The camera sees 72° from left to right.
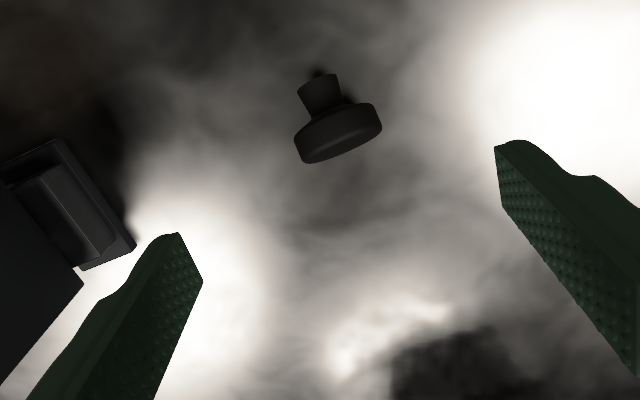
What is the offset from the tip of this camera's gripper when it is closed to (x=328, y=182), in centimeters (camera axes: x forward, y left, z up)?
(18.3, -0.1, 2.0)

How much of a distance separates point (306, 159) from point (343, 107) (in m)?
0.039

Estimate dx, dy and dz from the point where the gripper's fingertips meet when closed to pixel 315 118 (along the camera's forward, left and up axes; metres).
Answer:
(0.120, 0.008, 0.056)

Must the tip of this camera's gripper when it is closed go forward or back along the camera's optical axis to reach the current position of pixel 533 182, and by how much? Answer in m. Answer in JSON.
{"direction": "back", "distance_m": 0.038}

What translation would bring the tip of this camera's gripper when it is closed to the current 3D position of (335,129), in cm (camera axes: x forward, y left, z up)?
(11.0, -0.3, 4.7)

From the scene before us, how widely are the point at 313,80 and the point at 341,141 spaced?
4.5cm

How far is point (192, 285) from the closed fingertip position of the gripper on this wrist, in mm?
53

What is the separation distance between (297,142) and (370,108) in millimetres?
49

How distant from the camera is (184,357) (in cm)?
40.8

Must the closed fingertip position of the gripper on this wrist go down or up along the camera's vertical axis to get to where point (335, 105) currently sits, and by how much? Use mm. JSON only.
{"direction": "up", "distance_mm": 65}

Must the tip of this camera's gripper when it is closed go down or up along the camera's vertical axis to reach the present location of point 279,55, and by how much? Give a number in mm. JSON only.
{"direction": "up", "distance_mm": 102}

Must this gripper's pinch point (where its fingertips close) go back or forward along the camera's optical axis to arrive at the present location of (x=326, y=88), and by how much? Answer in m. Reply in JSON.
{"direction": "forward", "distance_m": 0.127}

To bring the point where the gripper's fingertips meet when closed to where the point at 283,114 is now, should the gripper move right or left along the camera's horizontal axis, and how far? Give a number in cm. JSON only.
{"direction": "left", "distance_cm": 3.1}

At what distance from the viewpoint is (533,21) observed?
0.279 meters

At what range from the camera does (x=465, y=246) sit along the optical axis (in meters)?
0.351

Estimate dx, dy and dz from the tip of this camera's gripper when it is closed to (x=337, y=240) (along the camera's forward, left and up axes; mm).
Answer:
(205, -8, -26)

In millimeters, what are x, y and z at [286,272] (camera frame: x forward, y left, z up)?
(365, 28, -60)

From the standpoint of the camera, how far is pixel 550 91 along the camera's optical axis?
297 millimetres

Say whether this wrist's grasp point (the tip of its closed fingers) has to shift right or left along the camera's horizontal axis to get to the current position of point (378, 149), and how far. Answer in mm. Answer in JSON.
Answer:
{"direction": "right", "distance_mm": 36}

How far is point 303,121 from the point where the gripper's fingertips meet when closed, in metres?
0.176
